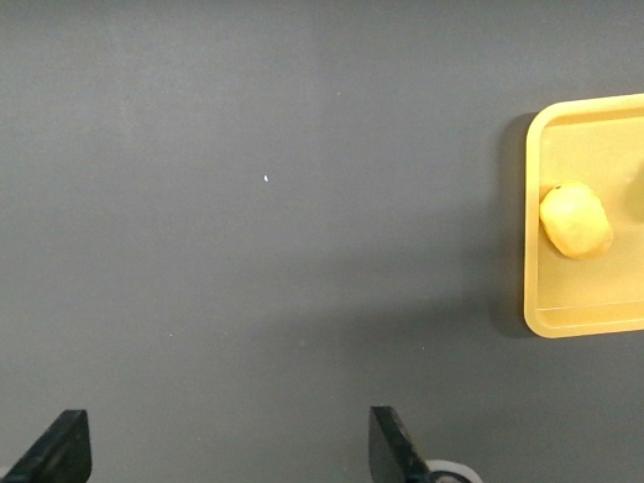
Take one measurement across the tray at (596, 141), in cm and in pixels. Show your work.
Actual size ≈ 25.9 cm
Edges: (588, 100), (588, 334)
Size in pixels = 334 − 100 = 234 px
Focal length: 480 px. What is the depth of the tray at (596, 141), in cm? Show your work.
Distance = focal length × actual size / size in pixels = 480 × 25.9 / 234 = 53.1 cm
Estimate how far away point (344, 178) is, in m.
0.544
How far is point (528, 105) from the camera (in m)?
0.525
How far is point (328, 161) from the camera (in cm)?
54.0
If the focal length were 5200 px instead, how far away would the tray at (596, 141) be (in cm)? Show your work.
Distance = focal length × actual size / size in pixels = 5200 × 25.9 / 234 = 575.6 cm
